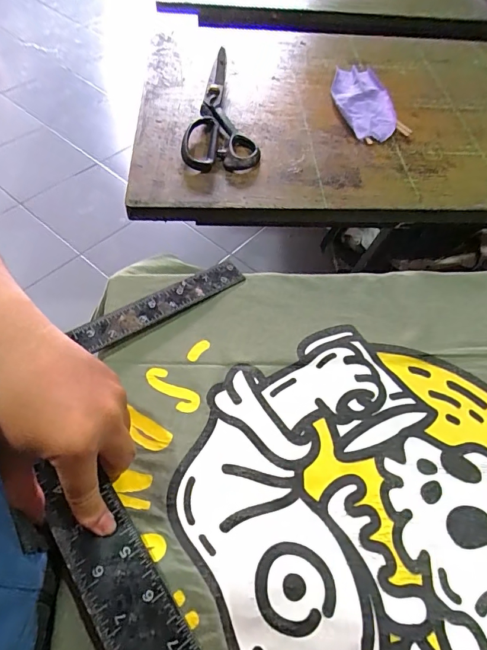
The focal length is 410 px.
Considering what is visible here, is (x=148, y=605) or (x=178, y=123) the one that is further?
(x=178, y=123)

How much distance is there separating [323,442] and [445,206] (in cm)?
30.5

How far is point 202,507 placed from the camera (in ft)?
0.812

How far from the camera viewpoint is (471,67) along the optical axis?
603 millimetres

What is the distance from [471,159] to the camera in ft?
1.596

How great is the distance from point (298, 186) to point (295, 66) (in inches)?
11.14

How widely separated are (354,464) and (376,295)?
0.149 m

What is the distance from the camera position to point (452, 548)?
0.810ft

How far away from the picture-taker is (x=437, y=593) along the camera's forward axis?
0.233 m

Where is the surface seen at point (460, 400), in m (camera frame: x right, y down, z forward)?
(0.159, 0.055, 0.303)

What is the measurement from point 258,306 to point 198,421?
110 mm

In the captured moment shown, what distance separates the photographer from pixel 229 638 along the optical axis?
214 millimetres

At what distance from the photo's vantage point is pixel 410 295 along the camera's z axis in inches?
13.93

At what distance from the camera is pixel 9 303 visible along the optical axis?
8.47 inches

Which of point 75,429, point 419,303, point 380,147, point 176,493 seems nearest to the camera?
point 75,429

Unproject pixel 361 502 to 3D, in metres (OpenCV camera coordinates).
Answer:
(0.074, 0.111, 0.257)

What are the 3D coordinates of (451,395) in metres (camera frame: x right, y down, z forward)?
(0.154, 0.052, 0.305)

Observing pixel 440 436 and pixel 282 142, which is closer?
pixel 440 436

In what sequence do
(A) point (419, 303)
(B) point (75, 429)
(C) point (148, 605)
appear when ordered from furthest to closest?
(A) point (419, 303), (C) point (148, 605), (B) point (75, 429)

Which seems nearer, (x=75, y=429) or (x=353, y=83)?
(x=75, y=429)

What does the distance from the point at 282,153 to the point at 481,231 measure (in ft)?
0.813

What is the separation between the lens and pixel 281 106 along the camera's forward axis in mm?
526

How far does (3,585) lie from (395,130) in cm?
55.7
